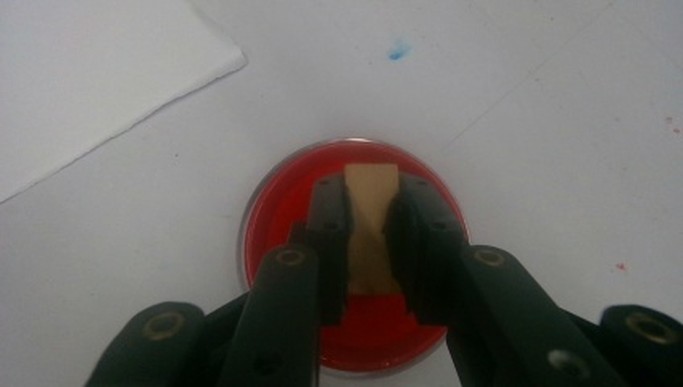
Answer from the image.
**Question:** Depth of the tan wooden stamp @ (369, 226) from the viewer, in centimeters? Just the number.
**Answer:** 9.2

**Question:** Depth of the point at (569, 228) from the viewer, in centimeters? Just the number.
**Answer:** 14.5

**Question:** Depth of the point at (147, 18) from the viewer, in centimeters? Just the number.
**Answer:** 14.5

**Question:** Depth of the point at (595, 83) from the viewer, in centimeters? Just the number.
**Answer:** 16.9

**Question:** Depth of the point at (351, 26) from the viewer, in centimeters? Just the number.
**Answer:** 15.8

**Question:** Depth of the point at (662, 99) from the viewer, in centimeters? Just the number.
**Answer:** 17.2

